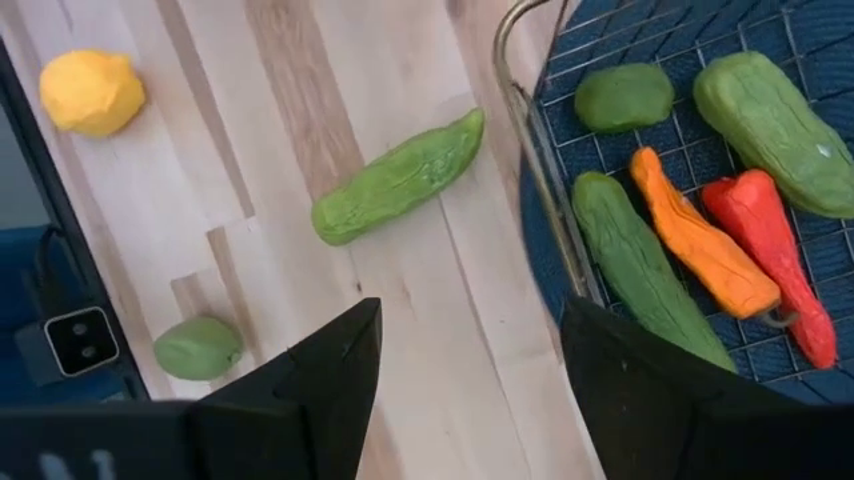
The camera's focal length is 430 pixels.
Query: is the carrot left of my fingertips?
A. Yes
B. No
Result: B
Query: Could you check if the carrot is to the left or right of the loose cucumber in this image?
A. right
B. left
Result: A
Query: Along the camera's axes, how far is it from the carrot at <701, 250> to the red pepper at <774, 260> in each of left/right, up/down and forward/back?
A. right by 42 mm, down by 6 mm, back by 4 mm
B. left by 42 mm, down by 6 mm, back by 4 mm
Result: A
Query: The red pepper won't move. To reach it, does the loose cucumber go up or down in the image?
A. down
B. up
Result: A
